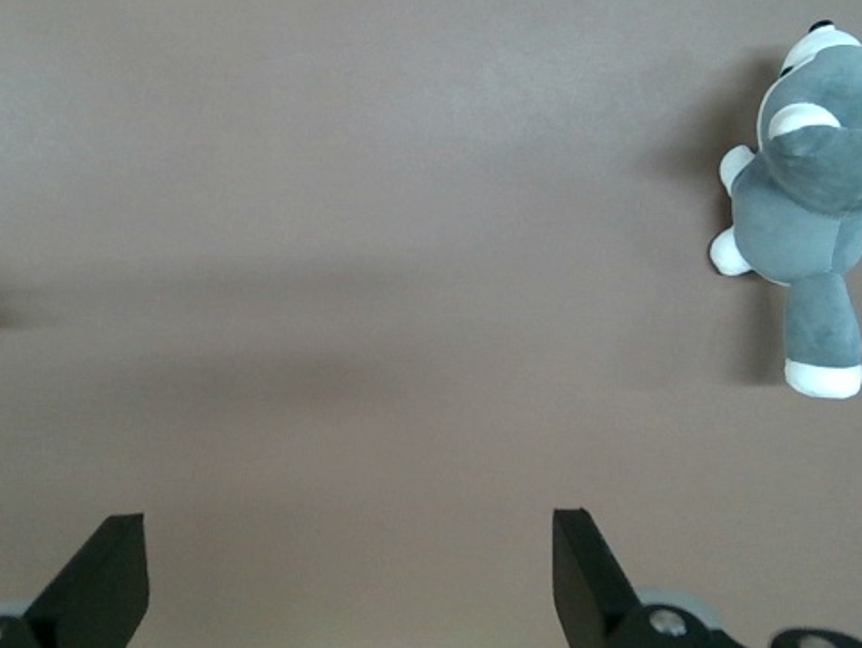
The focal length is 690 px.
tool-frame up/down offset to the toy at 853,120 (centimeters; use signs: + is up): +12
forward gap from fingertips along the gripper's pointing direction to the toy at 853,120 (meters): 0.29
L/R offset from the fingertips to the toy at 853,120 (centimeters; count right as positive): +31
